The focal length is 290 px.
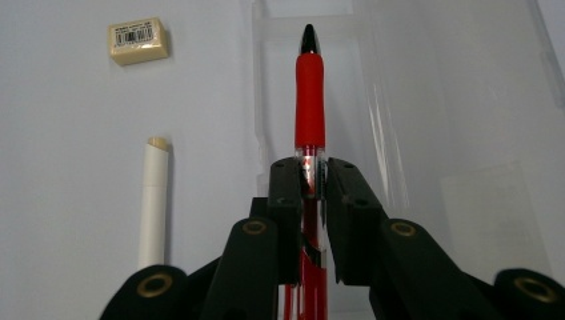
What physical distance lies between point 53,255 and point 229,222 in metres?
0.098

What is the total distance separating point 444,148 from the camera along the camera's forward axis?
173 mm

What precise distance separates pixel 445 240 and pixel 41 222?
227 millimetres

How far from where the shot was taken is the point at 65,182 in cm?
16.8

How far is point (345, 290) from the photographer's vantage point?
15.1 cm

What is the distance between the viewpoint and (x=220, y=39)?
19.3cm

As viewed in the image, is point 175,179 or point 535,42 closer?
point 175,179

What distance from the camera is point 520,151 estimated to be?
0.172 m

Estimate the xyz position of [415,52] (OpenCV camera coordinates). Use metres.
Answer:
(0.087, -0.070, 0.189)

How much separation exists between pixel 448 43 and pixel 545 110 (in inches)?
2.82

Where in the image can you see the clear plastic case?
[427,134]

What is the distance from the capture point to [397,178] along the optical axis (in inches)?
6.63

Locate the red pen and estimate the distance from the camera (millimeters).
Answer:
(309, 100), 96 millimeters

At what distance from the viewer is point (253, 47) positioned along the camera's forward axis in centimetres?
19.1

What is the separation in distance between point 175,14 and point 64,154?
11.5 cm

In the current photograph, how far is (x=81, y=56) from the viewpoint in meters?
0.190

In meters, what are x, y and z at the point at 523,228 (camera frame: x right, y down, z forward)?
(0.135, 0.038, 0.160)

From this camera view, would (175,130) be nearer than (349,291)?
No
